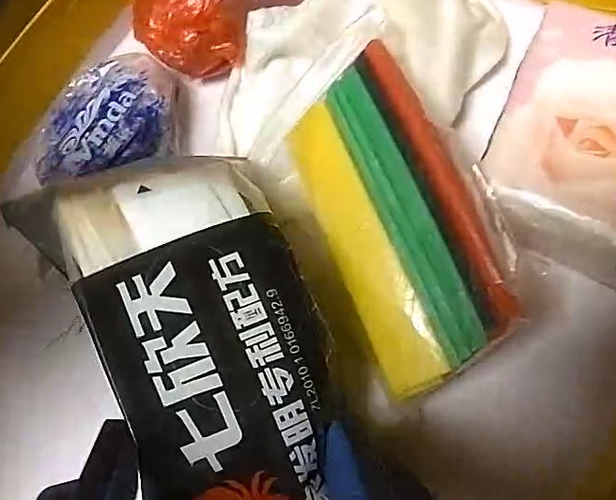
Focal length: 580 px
<question>Tell me which of the surface at (170,68) and the surface at (485,339) is more distant from the lens.</question>
<answer>surface at (170,68)</answer>
<question>Am I right that the surface at (551,362) is closer to the camera than the surface at (328,384), or not? (Y/N)</question>
<answer>N</answer>
<question>Estimate the real-world distance between the surface at (170,68) and the surface at (328,384). (Unit: cm)</question>
<answer>13.5</answer>
<question>Which would the camera see as farther away: the surface at (567,2) or the surface at (560,491)?</question>
<answer>surface at (567,2)</answer>
<question>what depth is the surface at (563,324) at
(Unit: cm)</question>
<answer>14.7</answer>
